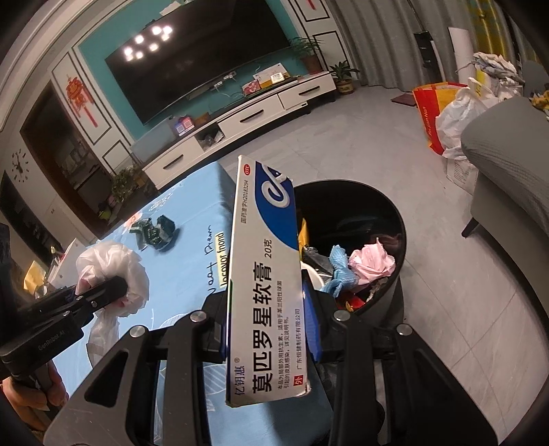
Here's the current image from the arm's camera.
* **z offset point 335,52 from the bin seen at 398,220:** 151 centimetres
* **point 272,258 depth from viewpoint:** 10 centimetres
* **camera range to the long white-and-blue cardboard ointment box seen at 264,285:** 9 centimetres
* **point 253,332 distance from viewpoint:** 8 centimetres
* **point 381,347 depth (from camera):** 6 centimetres
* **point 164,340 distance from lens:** 7 centimetres
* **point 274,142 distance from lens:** 165 centimetres
